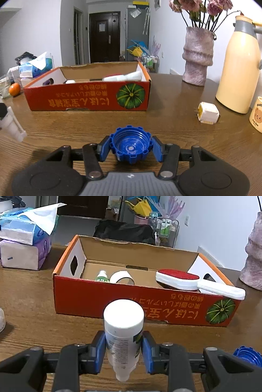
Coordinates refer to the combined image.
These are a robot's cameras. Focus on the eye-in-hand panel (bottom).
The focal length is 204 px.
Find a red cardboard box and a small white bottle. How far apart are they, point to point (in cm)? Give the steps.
Red cardboard box: at (89, 298), depth ≈ 30.5 cm
Small white bottle: at (123, 335), depth ≈ 11.7 cm
Difference across the image ≈ 5.4 cm
Depth difference = 30.5 - 11.7 = 18.8 cm
Total distance = sqrt(difference across the image^2 + depth difference^2) = sqrt(5.4^2 + 18.8^2) = 19.6 cm
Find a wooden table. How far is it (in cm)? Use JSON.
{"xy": [30, 305], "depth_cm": 32.4}
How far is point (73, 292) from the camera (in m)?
0.297
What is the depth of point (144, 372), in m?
0.245
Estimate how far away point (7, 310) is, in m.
0.302
